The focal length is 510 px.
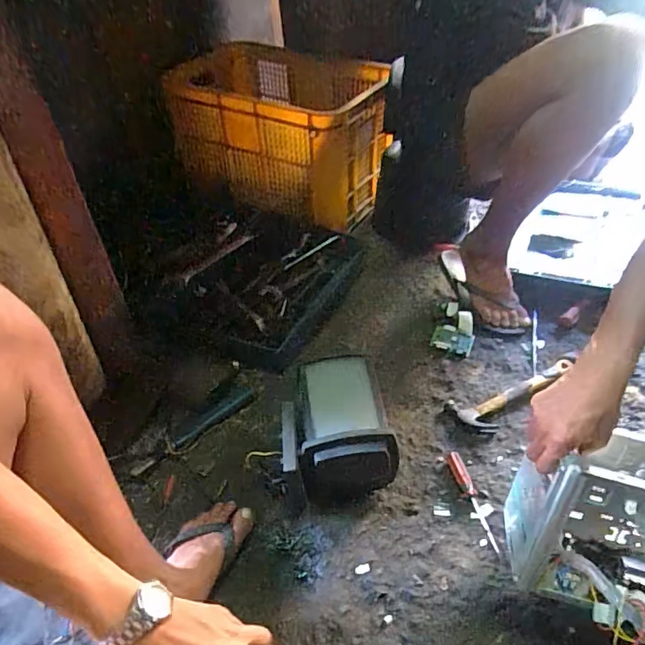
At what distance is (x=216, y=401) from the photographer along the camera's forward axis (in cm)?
98.6

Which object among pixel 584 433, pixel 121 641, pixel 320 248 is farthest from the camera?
pixel 320 248

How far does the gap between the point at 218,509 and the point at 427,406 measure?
1.408 feet

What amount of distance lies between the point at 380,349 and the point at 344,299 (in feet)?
0.52

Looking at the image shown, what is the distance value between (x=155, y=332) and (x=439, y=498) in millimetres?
648

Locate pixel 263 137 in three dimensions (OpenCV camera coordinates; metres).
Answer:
(-0.131, -0.407, 1.316)

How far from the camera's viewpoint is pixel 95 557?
0.39m

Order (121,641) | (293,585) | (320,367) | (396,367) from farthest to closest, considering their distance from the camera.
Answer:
(396,367)
(320,367)
(293,585)
(121,641)

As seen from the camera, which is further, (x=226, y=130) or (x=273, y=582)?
(x=226, y=130)

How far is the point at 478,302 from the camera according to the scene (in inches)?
44.75

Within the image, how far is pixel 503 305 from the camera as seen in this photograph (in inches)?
44.19

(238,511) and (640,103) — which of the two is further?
(640,103)

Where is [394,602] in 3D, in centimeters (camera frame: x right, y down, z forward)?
(10.5, 40.6, 66.1)

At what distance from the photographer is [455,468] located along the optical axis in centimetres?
81.5

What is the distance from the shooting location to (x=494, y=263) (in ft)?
3.75

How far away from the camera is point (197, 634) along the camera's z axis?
0.39 m

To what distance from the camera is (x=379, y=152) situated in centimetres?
134.3

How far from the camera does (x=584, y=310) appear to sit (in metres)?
1.08

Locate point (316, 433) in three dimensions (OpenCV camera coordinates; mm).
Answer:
(-8, 170, 730)

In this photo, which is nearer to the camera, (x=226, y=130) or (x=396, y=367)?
(x=396, y=367)

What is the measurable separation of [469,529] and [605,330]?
373 mm

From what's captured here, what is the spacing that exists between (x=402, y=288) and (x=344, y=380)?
0.43m

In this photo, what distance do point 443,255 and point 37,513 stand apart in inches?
39.57
